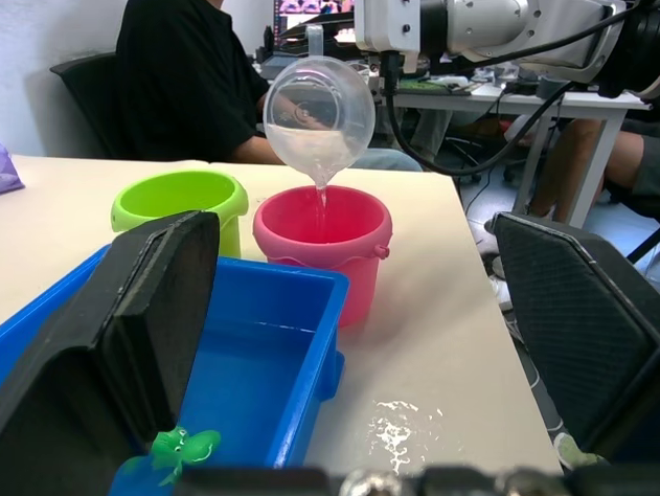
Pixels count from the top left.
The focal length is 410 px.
Query: Which of the person at (x=184, y=82) and the spot at (x=574, y=220) is at the front, depth-wise?
Result: The person at (x=184, y=82).
Query: For this image, is the spot at (x=86, y=88) less than 1 m away from the camera? Yes or no?
Result: Yes.
Query: How far into the scene is the spot at (x=341, y=102), counting from the camera? Use metres.
Result: 0.303 m.
Query: depth from camera for the spot at (x=498, y=106)
Use metres.
Result: 1.071 m.
Query: Find the distance between the person at (x=184, y=82) and the spot at (x=341, y=102). Use metres.
Result: 0.700 m.
